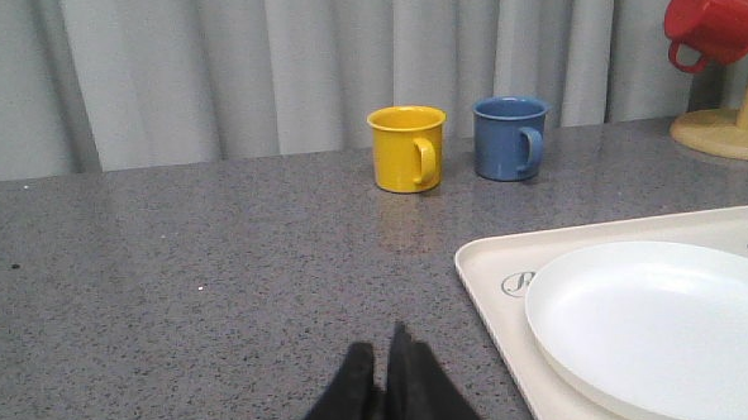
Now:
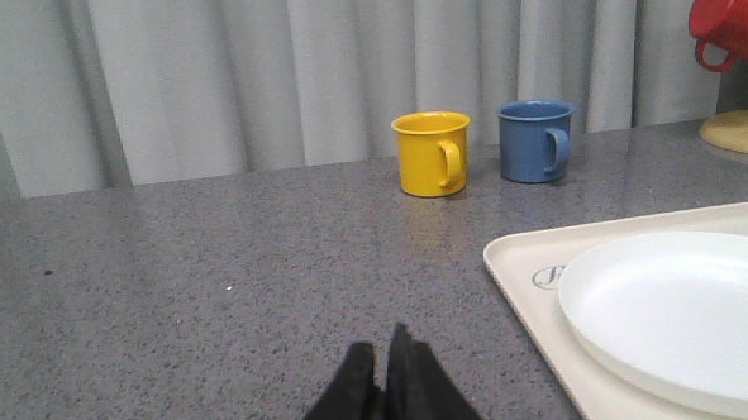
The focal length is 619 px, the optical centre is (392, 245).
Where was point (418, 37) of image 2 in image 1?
[395, 28]
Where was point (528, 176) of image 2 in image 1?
[501, 174]
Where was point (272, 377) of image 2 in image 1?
[243, 387]
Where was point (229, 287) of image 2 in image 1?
[201, 287]
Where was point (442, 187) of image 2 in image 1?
[416, 184]
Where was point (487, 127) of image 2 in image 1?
[463, 119]
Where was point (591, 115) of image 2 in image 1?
[566, 110]
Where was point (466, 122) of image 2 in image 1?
[442, 118]
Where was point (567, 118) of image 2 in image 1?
[541, 117]
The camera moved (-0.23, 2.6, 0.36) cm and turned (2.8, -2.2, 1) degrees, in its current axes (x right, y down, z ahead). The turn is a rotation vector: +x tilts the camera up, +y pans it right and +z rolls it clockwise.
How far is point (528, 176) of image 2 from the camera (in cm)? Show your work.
Match in image 1: (501, 174)
Lens distortion: small
Corrected for the turn = (501, 174) rotated by (-2.8, 2.2, -1) degrees = (524, 202)
Parallax in y = 202 - 176 = 26 px
Pixels from centre = 202 - 245 = -43 px
Depth = (focal length · move down - pixels from centre · move ahead) / parallax = (619 · 2.6 - (-43) · 0.36) / 26 = (1609.4 - (-15.48)) / 26 = 1624.88 / 26 = 62.5 cm
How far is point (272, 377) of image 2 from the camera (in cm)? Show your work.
Match in image 1: (243, 387)
Lens distortion: small
Corrected for the turn = (243, 387) rotated by (-2.8, 2.2, -1) degrees = (269, 420)
Parallax in y = 420 - 377 = 43 px
Pixels from centre = 420 - 245 = 175 px
Depth = (focal length · move down - pixels from centre · move ahead) / parallax = (619 · 2.6 - 175 · 0.36) / 43 = (1609.4 - 63) / 43 = 1546.4 / 43 = 36.0 cm
